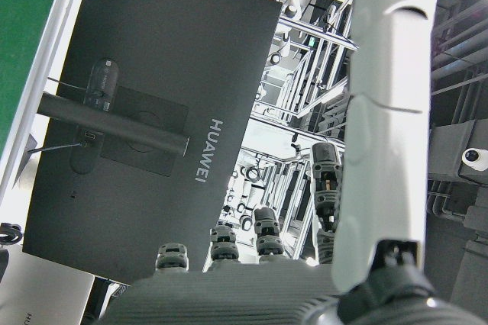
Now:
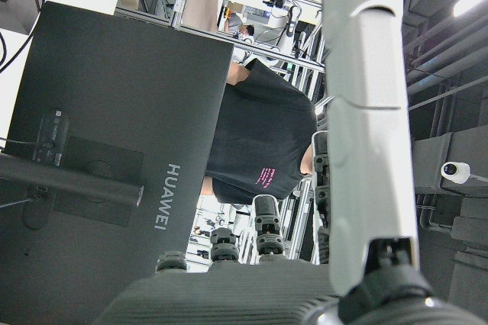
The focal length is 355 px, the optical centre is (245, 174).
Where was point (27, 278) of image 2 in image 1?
[72, 220]
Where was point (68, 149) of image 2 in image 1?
[116, 98]
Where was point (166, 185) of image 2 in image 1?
[209, 139]
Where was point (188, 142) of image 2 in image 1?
[232, 98]
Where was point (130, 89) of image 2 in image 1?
[179, 43]
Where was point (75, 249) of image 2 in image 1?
[118, 195]
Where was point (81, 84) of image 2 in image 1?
[131, 34]
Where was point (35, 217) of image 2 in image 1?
[82, 162]
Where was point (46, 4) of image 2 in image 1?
out of view
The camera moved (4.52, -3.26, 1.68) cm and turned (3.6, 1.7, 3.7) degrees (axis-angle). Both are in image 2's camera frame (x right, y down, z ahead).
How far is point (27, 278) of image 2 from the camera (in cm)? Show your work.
In image 1: (72, 220)
Lens distortion: small
With the camera's turn undone = (72, 220) rotated by (-3.6, -1.7, -3.7) degrees = (61, 256)
Shift in x = 61 - 27 = 34 px
Pixels from centre = 61 - 245 = -184 px
Depth = (focal length * move right - pixels from centre * move ahead) / shift = (355 * 4.52 - (-184) * 1.68) / 34 = (1604.6 - (-309.12)) / 34 = 1913.72 / 34 = 56.3 cm
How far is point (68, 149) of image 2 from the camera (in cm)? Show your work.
In image 1: (116, 98)
Lens distortion: small
With the camera's turn undone = (116, 98) rotated by (-3.6, -1.7, -3.7) degrees = (101, 129)
Shift in x = 101 - 68 = 33 px
Pixels from centre = 101 - 245 = -144 px
Depth = (focal length * move right - pixels from centre * move ahead) / shift = (355 * 4.52 - (-144) * 1.68) / 33 = (1604.6 - (-241.92)) / 33 = 1846.52 / 33 = 56.0 cm
